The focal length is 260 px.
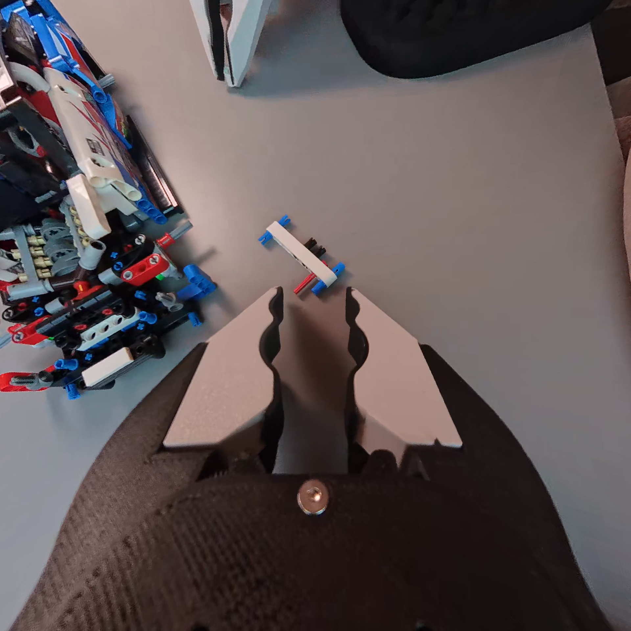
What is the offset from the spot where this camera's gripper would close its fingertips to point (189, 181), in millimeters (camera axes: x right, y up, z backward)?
(-90, 81, -36)

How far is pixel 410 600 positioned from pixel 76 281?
0.190 m

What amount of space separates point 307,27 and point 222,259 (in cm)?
20.7

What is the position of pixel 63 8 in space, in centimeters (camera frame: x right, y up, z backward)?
(-24.0, 29.2, -25.2)

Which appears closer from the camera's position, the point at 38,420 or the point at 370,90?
the point at 38,420

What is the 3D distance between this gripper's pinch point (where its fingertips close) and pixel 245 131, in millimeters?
138

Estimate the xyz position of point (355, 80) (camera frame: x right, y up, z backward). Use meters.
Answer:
(0.030, 0.173, -0.196)

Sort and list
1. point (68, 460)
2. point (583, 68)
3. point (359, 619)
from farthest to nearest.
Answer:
point (583, 68)
point (68, 460)
point (359, 619)

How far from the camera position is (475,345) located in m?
0.143

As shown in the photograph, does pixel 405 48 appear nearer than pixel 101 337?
No

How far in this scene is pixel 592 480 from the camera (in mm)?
123

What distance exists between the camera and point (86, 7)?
249 millimetres

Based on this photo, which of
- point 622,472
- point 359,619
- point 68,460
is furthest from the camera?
point 68,460

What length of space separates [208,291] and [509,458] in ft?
0.520

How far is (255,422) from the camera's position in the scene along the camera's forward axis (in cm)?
6.8

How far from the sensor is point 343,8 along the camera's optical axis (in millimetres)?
203

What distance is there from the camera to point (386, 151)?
0.178 meters

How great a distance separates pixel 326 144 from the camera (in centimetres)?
18.5

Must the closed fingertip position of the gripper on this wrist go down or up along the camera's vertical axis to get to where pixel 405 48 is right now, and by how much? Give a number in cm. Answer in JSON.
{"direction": "up", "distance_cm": 16.5}

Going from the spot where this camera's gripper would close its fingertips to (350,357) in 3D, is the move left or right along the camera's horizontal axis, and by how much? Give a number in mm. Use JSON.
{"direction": "right", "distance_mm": 20}

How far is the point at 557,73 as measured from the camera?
7.03 inches

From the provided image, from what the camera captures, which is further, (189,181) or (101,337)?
(189,181)

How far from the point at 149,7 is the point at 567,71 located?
13.61 inches

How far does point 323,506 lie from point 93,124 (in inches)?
8.88

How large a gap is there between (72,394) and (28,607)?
0.470 feet

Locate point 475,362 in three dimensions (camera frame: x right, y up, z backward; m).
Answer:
(0.085, -0.025, -0.141)

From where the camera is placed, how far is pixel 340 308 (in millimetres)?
156
